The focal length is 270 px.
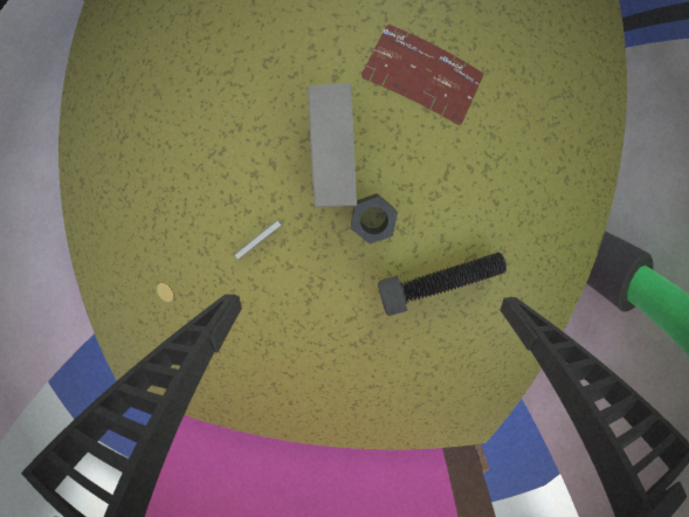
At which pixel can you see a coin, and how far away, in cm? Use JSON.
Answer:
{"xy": [165, 291], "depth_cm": 24.4}

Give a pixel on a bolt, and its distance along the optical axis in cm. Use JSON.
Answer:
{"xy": [438, 282], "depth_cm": 20.9}

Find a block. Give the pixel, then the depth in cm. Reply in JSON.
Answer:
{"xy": [332, 144], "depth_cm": 16.2}

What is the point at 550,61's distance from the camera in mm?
147

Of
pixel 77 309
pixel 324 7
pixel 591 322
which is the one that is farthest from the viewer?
pixel 77 309

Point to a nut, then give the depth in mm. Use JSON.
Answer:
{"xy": [378, 231], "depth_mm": 206}

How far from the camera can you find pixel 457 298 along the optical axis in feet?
0.78

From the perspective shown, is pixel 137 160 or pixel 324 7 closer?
pixel 324 7

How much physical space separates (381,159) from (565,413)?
0.53m

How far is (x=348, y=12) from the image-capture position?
0.489 feet

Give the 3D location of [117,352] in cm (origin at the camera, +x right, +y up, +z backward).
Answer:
(-35.1, -14.1, -29.5)

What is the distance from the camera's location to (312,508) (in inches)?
14.24

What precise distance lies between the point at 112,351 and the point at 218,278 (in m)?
0.28

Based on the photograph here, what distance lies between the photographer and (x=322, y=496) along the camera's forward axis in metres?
0.39

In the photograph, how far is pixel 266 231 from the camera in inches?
8.34

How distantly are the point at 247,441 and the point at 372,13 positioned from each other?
73.0 centimetres

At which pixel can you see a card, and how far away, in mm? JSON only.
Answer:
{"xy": [422, 74], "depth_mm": 167}

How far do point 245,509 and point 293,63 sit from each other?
2.182 feet

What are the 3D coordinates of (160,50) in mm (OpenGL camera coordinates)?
(-170, 191, -155)

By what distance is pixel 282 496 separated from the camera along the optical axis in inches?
14.83

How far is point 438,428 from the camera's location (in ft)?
1.05

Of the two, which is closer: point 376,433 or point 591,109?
point 591,109
